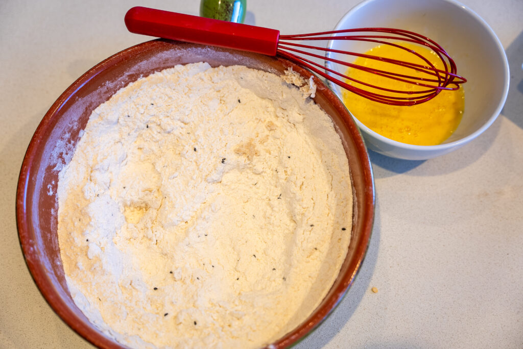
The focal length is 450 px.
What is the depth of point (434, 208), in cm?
39.5
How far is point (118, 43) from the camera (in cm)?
43.9
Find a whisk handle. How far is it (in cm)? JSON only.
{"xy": [201, 30], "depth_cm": 33.9}
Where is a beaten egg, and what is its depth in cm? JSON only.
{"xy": [402, 116], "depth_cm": 38.8}
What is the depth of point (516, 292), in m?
0.374
